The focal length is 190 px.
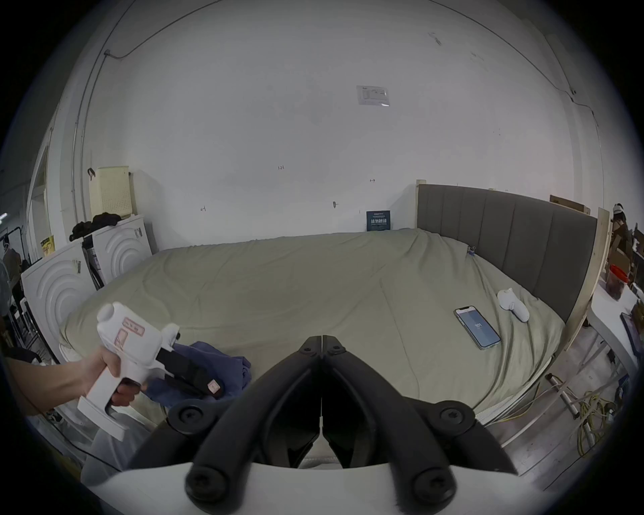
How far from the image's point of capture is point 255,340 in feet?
1.22

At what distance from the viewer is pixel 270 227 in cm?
131.9

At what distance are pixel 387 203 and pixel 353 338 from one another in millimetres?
1124

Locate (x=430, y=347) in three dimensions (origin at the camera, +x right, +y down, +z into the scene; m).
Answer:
(0.221, 0.183, 0.322)

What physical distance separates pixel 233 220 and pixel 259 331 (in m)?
1.12

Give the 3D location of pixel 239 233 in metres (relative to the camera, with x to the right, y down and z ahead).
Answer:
(-0.616, -0.179, 1.329)

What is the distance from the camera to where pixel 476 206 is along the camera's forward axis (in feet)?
2.01

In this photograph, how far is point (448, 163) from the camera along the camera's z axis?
1.14 metres

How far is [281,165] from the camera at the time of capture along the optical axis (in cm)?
116.1

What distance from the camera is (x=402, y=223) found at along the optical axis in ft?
4.34

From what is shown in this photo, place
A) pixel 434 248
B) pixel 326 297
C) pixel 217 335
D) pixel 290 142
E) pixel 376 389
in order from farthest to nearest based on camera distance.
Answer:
1. pixel 290 142
2. pixel 434 248
3. pixel 326 297
4. pixel 217 335
5. pixel 376 389

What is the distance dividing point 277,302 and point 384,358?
1.016 feet

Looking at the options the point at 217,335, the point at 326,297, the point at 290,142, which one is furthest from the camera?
the point at 290,142

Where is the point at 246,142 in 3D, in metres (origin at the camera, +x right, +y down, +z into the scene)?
(-0.516, -0.791, 1.087)

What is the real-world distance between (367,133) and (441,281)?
42.03 inches

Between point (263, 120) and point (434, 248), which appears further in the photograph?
point (263, 120)

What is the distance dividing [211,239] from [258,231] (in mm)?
411

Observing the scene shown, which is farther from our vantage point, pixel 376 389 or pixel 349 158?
pixel 349 158

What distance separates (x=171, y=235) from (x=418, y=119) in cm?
217.4

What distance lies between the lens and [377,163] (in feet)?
3.81

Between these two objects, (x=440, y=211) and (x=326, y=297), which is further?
(x=440, y=211)

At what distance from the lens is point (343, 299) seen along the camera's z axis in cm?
49.7

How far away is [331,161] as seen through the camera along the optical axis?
1.16 metres
